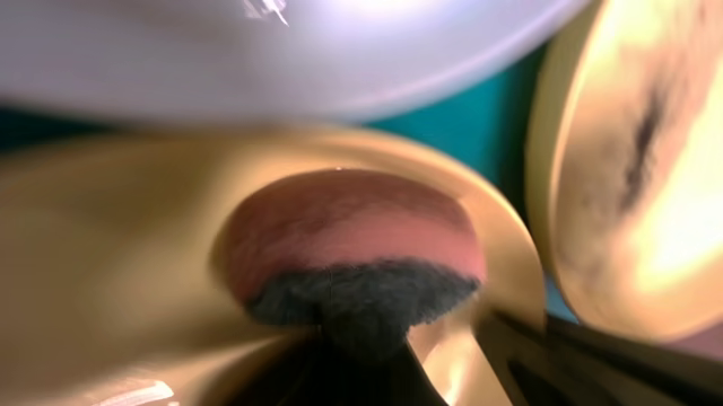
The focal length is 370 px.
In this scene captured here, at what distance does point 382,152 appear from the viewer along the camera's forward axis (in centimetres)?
8.3

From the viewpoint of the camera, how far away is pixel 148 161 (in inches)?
2.70

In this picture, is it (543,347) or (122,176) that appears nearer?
(122,176)

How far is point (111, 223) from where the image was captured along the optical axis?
7.0 cm

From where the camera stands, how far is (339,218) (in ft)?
0.274

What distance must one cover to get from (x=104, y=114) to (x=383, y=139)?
0.175 ft

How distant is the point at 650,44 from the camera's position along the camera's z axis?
0.107 m

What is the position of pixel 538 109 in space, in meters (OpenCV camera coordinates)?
(0.047, -0.025, 0.098)

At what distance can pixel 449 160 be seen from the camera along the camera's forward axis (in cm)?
9.2

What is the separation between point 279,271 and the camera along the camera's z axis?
8.3 cm

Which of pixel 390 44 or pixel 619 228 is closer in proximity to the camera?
pixel 390 44

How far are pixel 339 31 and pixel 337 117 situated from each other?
0.057ft

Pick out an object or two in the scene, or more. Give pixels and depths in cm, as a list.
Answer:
- pink sponge [343, 244]: 8.4 cm

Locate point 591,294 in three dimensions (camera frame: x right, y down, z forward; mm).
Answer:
(88, 35, 140)

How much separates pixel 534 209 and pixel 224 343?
0.094 meters

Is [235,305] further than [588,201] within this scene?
No

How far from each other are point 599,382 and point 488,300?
0.114 ft

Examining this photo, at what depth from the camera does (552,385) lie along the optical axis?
0.102 meters
